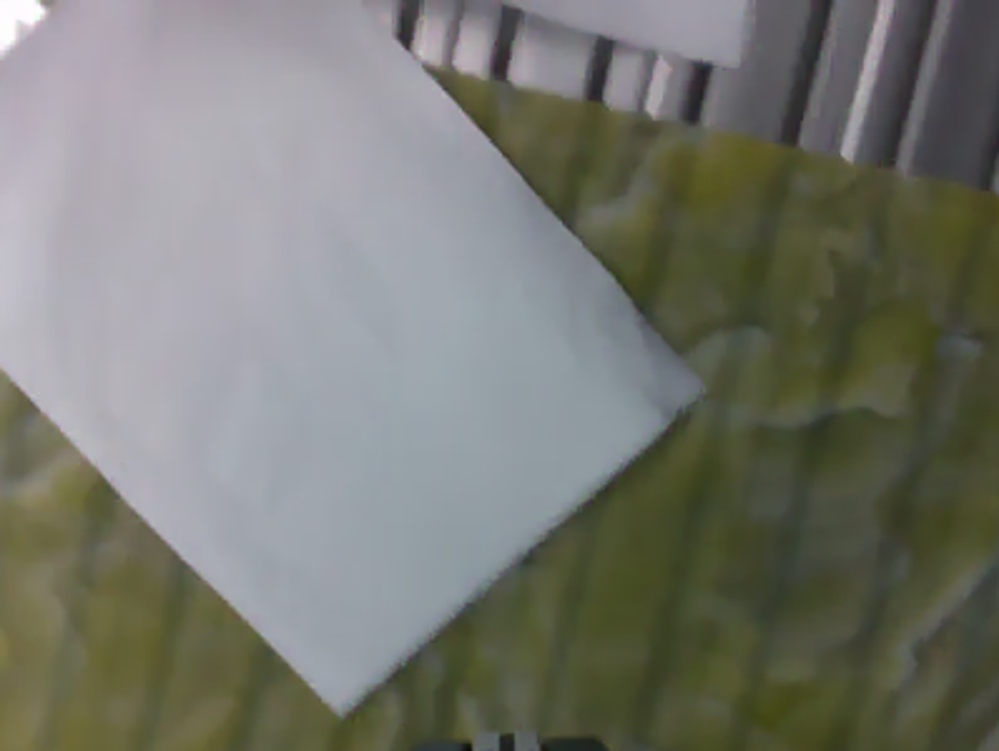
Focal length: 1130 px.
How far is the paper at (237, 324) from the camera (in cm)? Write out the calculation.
Physical size ≈ 20.0 cm
Edges: (91, 457), (464, 118)
Size in pixels = √((464 − 91)² + (457 − 118)²) = 504 px
Distance from the camera = focal length × physical size / size in pixels = 1130 × 20.0 / 504 = 44.8 cm
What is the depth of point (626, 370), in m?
0.449
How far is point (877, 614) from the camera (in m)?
0.457
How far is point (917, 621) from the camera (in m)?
0.457
